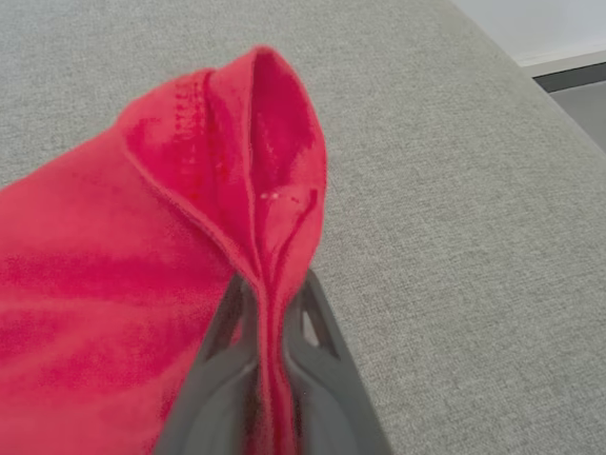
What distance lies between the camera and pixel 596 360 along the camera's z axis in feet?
0.58

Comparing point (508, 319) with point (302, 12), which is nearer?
point (508, 319)

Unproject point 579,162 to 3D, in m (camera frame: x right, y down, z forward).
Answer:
(0.126, -0.029, 0.239)

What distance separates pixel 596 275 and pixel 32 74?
0.29 m

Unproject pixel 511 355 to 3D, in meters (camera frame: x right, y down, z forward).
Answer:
(0.072, 0.044, 0.176)

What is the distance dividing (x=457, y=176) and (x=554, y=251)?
0.05m

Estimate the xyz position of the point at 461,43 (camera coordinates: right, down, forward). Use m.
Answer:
(0.093, -0.107, 0.312)

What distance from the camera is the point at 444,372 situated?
173mm

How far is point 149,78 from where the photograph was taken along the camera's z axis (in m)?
0.28

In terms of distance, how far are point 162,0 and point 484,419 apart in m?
0.31

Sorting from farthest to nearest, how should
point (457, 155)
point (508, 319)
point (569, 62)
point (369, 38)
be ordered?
point (569, 62) → point (369, 38) → point (457, 155) → point (508, 319)

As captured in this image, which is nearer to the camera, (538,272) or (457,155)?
(538,272)

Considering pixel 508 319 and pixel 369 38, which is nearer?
pixel 508 319

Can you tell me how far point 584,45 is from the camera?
706 mm

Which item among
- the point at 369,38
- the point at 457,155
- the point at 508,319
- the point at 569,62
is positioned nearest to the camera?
the point at 508,319

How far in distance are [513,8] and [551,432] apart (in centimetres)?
59.8

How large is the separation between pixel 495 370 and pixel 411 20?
23.3 cm

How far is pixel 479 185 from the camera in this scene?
0.23 meters

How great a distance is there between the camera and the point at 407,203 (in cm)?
22.1

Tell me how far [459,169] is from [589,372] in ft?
0.34

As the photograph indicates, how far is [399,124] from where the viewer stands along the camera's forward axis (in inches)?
10.03

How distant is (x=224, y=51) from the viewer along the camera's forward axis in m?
0.29

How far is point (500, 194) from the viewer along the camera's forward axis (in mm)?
226
